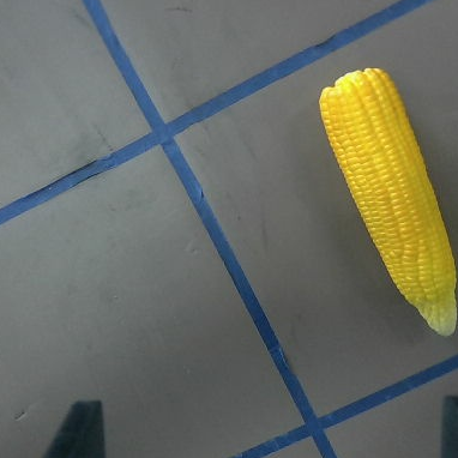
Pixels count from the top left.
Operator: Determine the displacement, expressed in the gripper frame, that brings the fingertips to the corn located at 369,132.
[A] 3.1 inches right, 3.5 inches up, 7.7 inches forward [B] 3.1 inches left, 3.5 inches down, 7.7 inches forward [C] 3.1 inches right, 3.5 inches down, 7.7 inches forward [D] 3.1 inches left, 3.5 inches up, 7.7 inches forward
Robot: [A]
